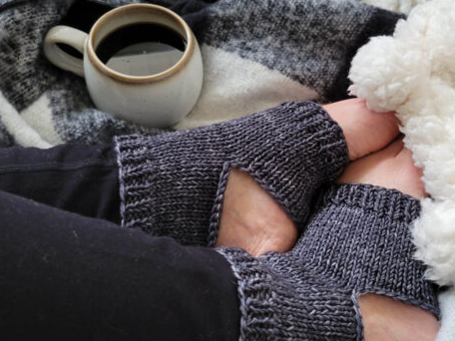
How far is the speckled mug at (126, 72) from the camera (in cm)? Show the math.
Edges: (44, 55), (202, 55)
Real span ~ 16.5 cm
Span in pixels = 202 - 44 = 158 px
Focal length ~ 690 px
Depth = focal length * real span / span in pixels = 690 * 16.5 / 158 = 72.1 cm
